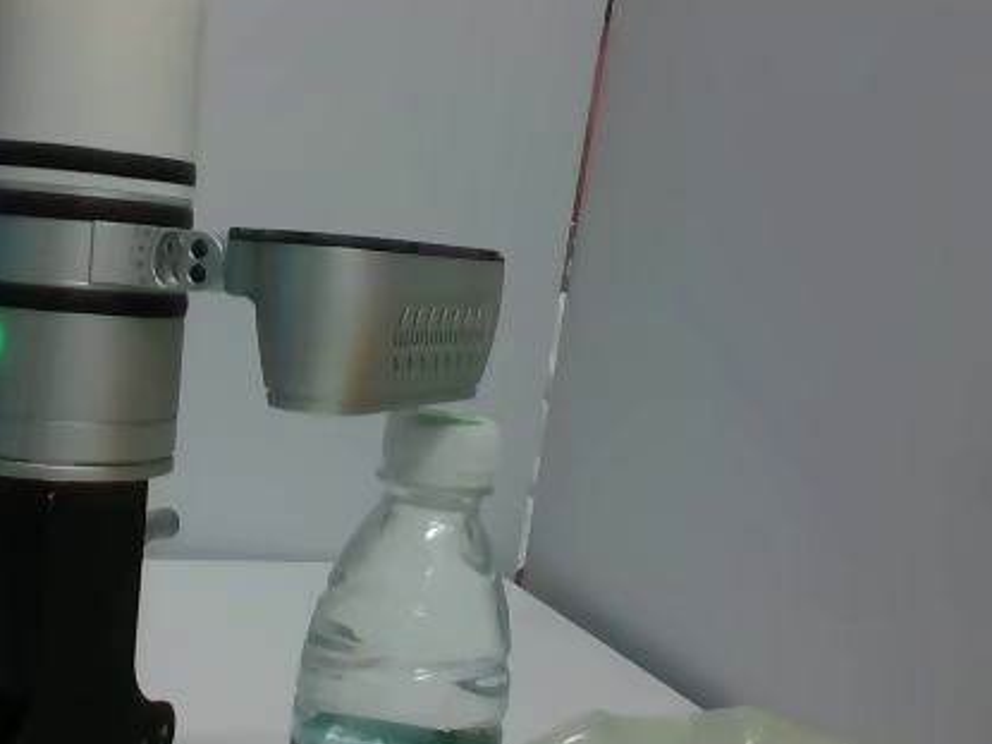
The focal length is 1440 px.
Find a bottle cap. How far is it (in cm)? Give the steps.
Location: (436, 450)
Edges: (383, 444), (495, 455)
Size in the image = sqrt((495 - 383)^2 + (455 - 444)^2) = 113 px
Actual size ≈ 3.1 cm
Depth = focal length * actual size / size in the image = 1440 * 3.1 / 113 = 39.5 cm
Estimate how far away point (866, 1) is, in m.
0.68
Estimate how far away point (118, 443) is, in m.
0.34
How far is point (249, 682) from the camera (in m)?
0.68
